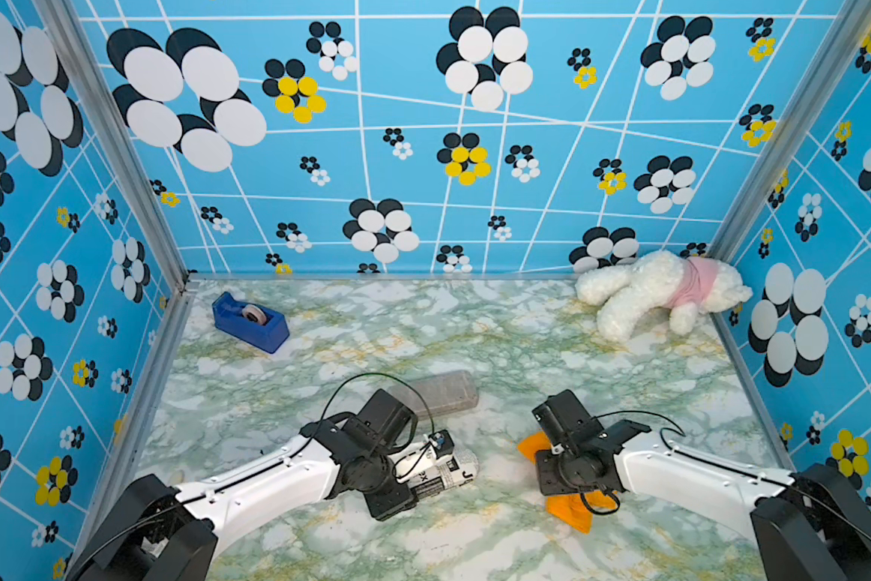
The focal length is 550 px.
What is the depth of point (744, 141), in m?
1.007
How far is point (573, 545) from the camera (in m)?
0.860
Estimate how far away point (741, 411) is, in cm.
101.9
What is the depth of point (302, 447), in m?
0.596
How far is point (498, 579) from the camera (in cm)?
83.4
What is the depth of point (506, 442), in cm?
97.2
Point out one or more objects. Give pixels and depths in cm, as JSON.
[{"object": "white plush toy pink shirt", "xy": [686, 286], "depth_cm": 107.8}, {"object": "blue tape dispenser", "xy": [264, 329], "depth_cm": 106.4}]
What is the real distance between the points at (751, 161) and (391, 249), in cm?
72.1
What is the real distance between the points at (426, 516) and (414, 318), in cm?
42.5
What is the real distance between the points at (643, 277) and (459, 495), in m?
0.569
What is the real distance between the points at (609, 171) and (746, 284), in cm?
35.2
